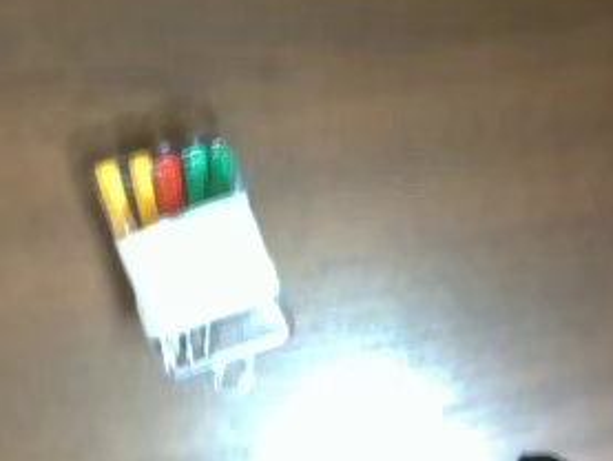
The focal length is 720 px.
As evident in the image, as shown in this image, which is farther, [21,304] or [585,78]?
[585,78]

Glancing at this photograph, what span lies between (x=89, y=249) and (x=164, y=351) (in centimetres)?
6.2

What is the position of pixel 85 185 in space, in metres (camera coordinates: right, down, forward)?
(-0.106, -0.022, 0.332)

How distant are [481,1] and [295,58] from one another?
106 mm

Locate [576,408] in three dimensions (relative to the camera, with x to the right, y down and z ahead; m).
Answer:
(0.151, 0.103, 0.456)

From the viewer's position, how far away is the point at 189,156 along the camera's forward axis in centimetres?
33.2

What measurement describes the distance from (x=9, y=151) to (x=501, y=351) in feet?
0.945

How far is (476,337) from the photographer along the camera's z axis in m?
0.424

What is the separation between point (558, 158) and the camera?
42.9cm

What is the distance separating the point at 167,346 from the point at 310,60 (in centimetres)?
15.9

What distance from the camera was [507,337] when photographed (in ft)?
1.417

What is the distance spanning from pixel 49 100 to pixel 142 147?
4.9 cm

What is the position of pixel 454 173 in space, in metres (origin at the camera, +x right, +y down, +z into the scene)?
(0.075, -0.030, 0.406)

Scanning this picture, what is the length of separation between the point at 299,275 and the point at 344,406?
77mm

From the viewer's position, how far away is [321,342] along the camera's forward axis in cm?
38.9

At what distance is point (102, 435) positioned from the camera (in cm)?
35.1

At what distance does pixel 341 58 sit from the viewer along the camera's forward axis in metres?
0.373

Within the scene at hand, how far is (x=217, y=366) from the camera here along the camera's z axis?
366mm

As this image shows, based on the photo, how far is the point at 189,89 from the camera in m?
0.345

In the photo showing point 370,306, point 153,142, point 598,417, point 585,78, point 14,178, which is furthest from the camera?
point 598,417

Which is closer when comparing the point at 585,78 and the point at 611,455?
the point at 585,78

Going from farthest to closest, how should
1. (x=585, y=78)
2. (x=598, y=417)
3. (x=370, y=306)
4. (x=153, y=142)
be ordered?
(x=598, y=417), (x=585, y=78), (x=370, y=306), (x=153, y=142)

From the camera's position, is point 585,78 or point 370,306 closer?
point 370,306
